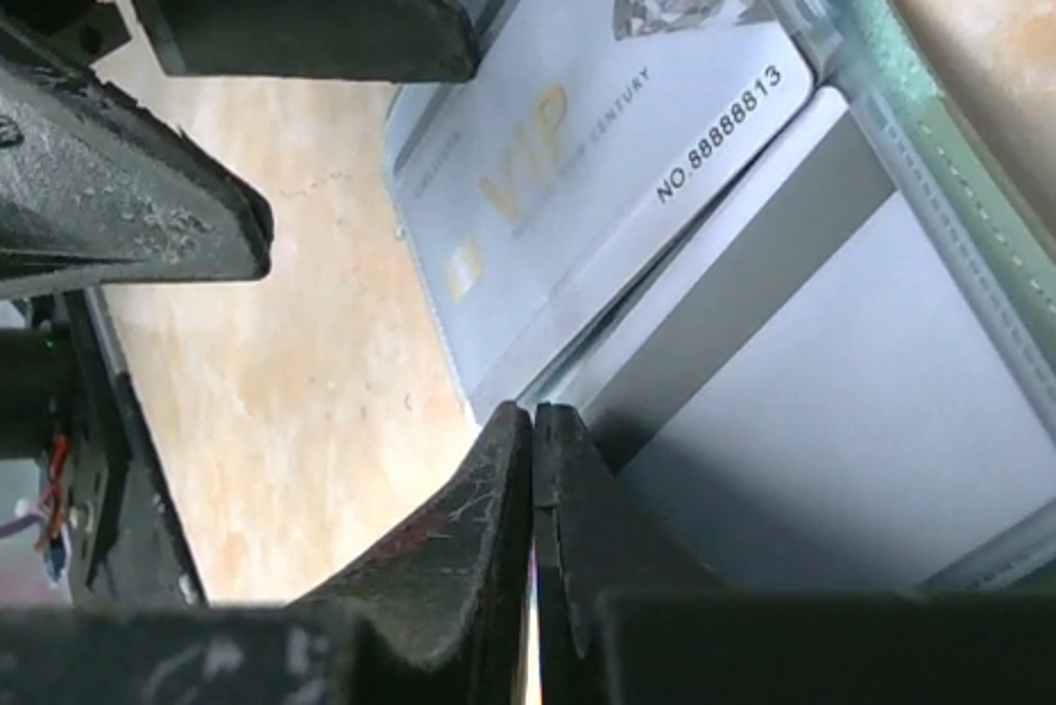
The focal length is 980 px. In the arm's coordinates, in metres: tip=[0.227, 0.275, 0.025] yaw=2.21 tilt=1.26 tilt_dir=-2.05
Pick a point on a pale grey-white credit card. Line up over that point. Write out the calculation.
Pale grey-white credit card: at (642, 80)
Where the gripper would land: (616, 422)
Gap right in the picture ≈ 0.022 m
Gap up in the picture ≈ 0.048 m
Picture right, in the arm's axes = (cos(yaw), sin(yaw)) = (cos(2.21), sin(2.21)) = (-0.597, 0.803)
Picture up, in the arm's axes = (-sin(yaw), cos(yaw)) = (-0.803, -0.597)
Move = gap right × picture right + gap up × picture up = 0.022 × (-0.597, 0.803) + 0.048 × (-0.803, -0.597) = (-0.052, -0.011) m
Goal = tip + move = (0.227, 0.275) + (-0.052, -0.011) = (0.175, 0.264) m
Length of the move = √((-0.052)² + (-0.011)²) = 0.053 m
Lined up to begin with (within 0.02 m)? 0.053 ≥ 0.02, so no
